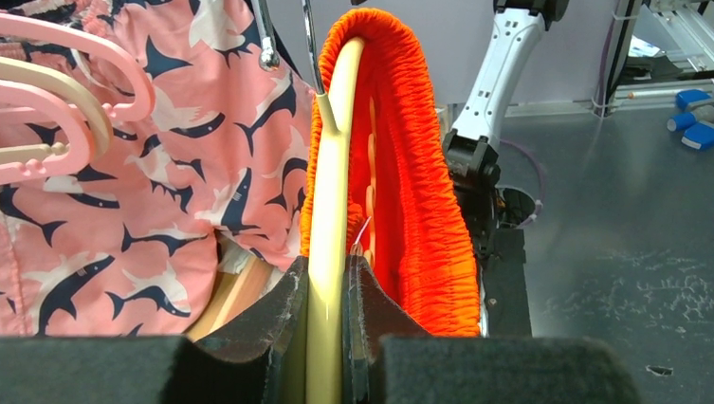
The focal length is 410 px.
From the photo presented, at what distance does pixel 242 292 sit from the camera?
0.609 meters

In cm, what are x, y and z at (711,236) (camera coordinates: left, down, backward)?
(-50.2, 4.9, -58.0)

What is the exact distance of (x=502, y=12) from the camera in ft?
1.940

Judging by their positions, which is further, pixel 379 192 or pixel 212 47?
pixel 212 47

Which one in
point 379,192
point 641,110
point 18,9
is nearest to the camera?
point 379,192

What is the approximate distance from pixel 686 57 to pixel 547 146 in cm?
41.5

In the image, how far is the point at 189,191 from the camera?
0.584 m

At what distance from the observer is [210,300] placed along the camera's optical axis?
0.651 meters

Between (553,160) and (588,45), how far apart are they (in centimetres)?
22.9

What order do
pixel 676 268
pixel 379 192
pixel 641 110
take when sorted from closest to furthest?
pixel 379 192 < pixel 676 268 < pixel 641 110

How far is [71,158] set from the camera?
32.2cm

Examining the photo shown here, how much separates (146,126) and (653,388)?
694 mm

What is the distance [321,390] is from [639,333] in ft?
1.807

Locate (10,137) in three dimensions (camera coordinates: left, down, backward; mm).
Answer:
(418, -78, -486)

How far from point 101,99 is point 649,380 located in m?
0.727

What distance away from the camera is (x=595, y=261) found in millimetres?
586

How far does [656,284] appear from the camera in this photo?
0.545m

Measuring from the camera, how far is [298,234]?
652mm

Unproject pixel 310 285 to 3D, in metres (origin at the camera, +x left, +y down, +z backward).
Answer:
(0.014, 0.025, -0.122)

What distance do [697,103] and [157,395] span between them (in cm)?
95.5

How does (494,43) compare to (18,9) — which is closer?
(18,9)

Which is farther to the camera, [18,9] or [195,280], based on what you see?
[195,280]

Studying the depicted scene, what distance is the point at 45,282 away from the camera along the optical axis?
570mm
